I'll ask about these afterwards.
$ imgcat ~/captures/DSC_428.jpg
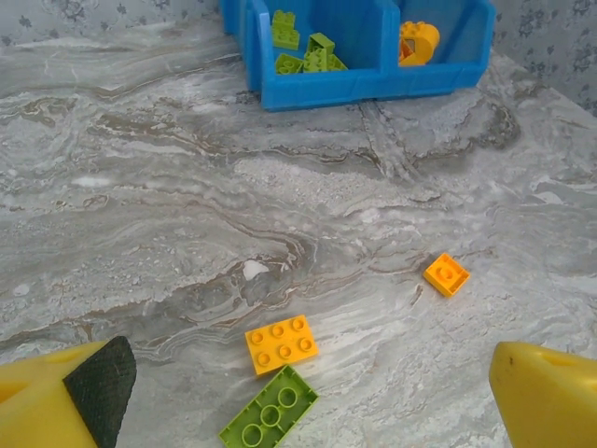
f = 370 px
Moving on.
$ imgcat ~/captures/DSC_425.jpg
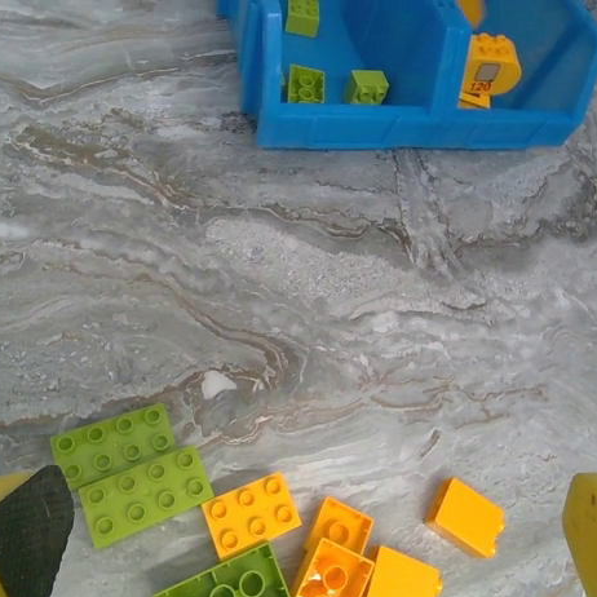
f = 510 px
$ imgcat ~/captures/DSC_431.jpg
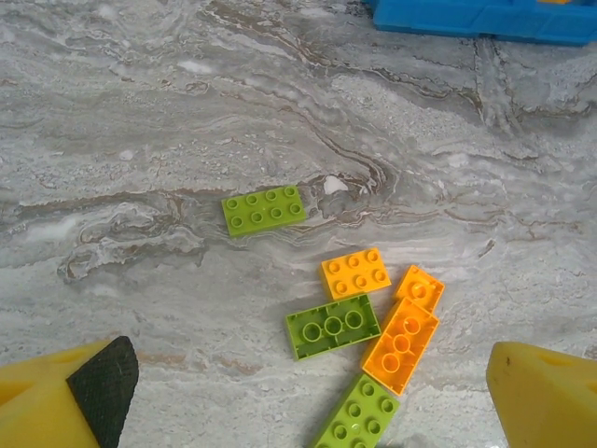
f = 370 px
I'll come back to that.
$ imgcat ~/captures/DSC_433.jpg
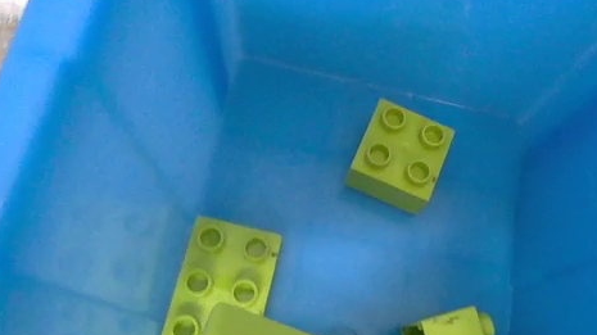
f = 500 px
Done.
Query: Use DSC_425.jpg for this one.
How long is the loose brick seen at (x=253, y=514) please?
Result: 4.8 cm
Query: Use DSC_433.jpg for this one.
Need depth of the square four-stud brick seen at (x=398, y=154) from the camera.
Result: 18.9 cm
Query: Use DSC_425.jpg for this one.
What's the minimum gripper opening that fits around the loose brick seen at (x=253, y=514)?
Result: 3.0 cm
